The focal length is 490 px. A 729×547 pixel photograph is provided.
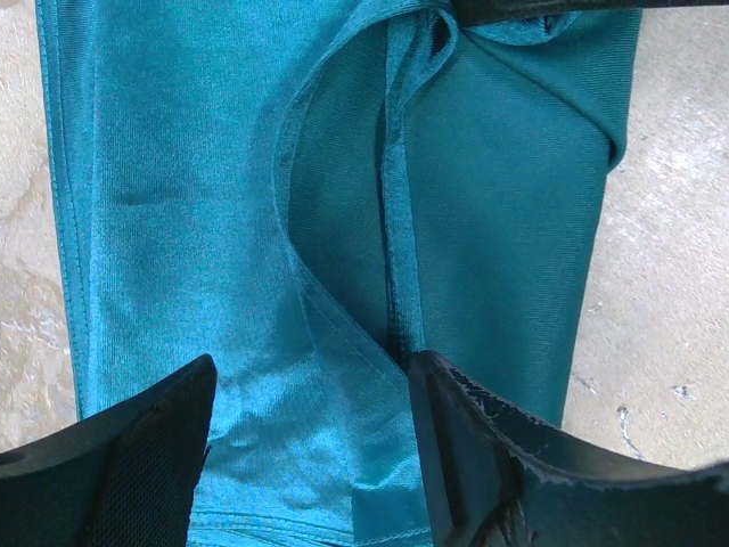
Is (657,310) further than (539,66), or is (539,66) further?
(657,310)

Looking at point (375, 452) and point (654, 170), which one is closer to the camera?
point (654, 170)

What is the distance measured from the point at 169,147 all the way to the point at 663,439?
0.198 m

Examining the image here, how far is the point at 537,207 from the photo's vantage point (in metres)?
0.151

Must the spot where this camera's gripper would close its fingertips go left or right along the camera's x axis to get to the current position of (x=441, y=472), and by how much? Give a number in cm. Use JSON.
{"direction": "right", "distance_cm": 3.3}

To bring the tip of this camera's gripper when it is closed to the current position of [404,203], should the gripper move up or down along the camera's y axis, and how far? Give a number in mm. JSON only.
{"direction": "up", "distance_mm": 48}

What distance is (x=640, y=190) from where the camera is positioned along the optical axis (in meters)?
0.155

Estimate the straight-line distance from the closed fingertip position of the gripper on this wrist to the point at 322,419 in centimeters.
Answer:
4.0

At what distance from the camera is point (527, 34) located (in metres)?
0.137

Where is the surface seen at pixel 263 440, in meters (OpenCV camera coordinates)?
(-0.038, 0.062, 0.181)

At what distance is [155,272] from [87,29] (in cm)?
8.0

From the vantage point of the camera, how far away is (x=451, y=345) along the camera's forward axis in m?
0.164

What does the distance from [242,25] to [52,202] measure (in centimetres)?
9.4

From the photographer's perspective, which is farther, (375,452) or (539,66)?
(375,452)

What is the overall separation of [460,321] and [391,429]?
45 millimetres

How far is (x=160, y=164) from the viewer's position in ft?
0.522

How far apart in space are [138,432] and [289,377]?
87 millimetres

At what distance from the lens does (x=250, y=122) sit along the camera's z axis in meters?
0.155

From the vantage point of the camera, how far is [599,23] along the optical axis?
13.6 cm

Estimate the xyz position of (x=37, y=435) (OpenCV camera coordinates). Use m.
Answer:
(-0.139, 0.069, 0.199)

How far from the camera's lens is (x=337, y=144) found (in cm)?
14.9

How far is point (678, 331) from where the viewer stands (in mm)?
165

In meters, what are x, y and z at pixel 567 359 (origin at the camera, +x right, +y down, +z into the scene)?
(0.067, 0.028, 0.163)

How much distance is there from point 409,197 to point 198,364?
80 millimetres

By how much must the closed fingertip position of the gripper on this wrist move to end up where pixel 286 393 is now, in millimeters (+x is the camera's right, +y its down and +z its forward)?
(-15, 17, 28)
